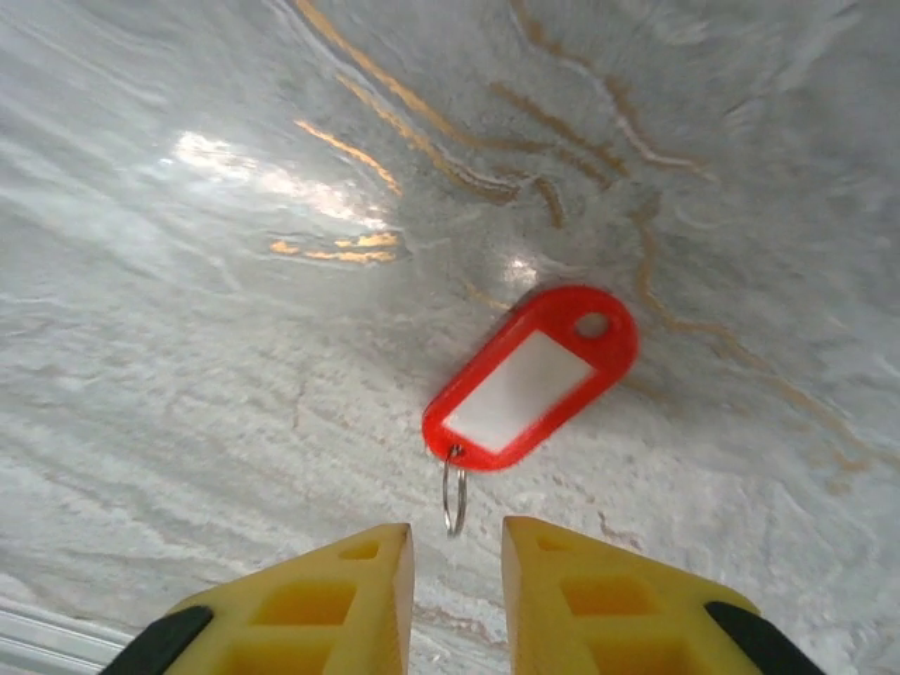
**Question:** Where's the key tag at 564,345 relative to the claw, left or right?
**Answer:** right

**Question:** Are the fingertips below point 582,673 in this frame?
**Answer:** no

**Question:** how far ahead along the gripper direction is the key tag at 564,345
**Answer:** ~1.5cm

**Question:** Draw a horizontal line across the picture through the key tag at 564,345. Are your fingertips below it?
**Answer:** yes

